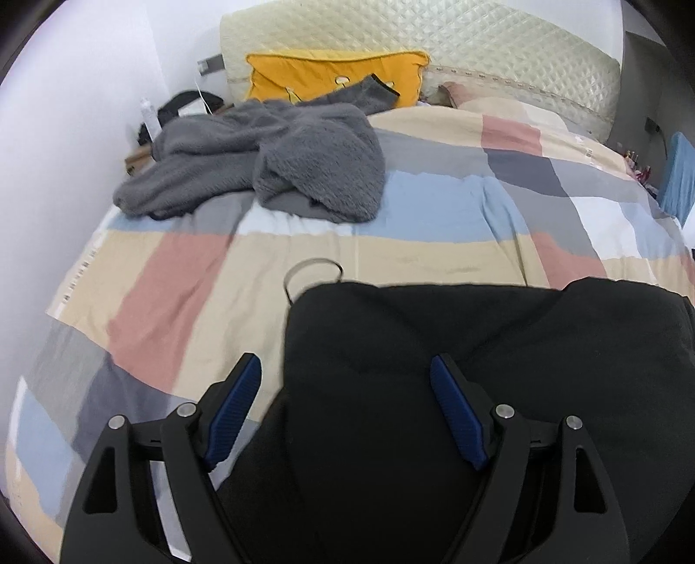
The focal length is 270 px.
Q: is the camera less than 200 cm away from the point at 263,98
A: yes
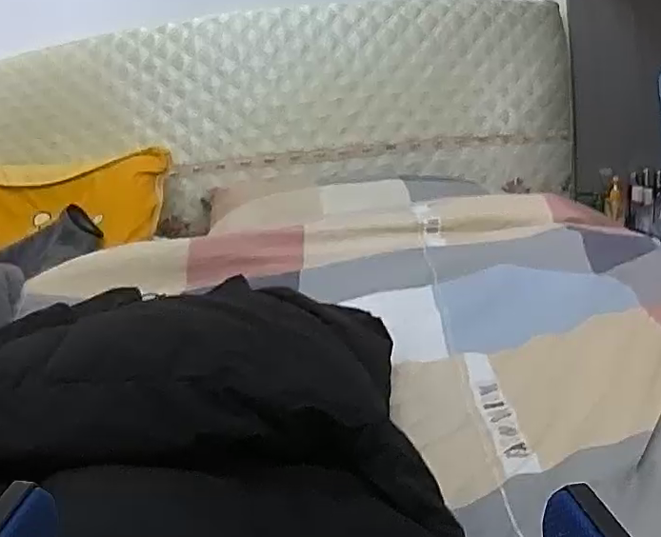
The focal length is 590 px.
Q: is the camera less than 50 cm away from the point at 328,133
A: no
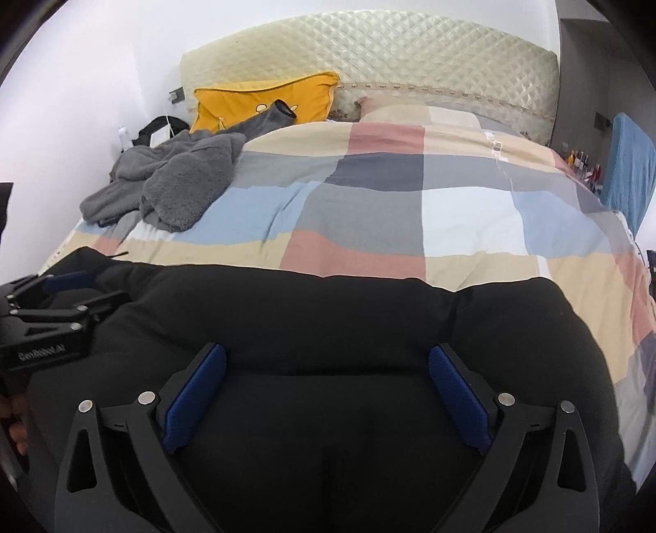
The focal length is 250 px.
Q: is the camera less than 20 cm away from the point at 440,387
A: yes
